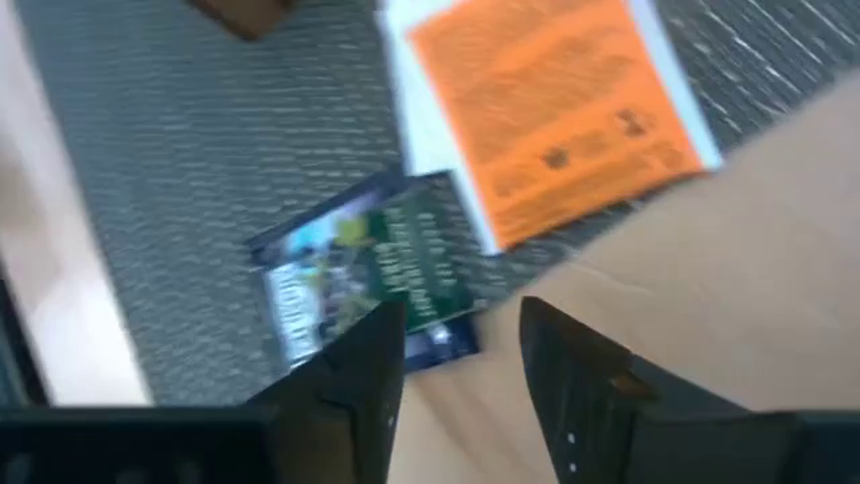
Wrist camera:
The dark sachet located at [364, 274]: which way does the orange sachet located at [551, 109] have to move to get there, right or left?

left

For moving the orange sachet located at [551, 109] to the dark sachet located at [364, 274], state the direction in the image: up or down.

down

